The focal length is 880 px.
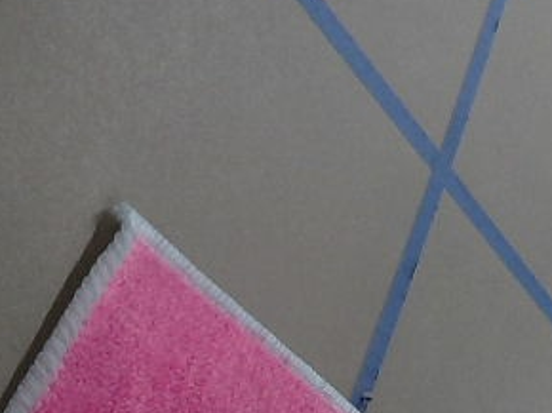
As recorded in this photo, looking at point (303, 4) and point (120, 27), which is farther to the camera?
point (303, 4)

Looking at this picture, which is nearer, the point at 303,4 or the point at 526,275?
the point at 303,4

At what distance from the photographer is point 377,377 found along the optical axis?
325 millimetres

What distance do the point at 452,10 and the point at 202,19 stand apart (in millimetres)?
145

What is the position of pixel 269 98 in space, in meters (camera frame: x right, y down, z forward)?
(-0.002, -0.036, 0.300)

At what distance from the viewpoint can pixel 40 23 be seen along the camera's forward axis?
0.785 ft

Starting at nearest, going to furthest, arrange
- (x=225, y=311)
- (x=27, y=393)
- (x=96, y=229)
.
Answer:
(x=27, y=393), (x=96, y=229), (x=225, y=311)

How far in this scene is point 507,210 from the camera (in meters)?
0.41

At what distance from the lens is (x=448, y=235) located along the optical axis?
1.212 ft

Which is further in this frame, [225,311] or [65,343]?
[225,311]

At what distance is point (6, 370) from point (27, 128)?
0.208 feet

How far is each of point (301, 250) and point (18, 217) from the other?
108mm

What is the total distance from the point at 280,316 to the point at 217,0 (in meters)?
0.10

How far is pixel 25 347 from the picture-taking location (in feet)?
0.73

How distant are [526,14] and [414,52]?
0.10m

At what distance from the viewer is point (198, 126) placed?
0.903ft

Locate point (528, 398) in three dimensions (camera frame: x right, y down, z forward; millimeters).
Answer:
(115, 88, 404)

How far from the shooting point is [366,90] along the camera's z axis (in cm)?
33.9

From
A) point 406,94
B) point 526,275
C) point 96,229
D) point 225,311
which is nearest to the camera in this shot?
point 96,229

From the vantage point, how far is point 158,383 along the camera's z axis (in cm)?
24.9

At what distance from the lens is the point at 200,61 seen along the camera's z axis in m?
0.28

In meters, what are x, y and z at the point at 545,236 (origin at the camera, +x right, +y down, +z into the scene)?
(0.128, 0.015, 0.429)
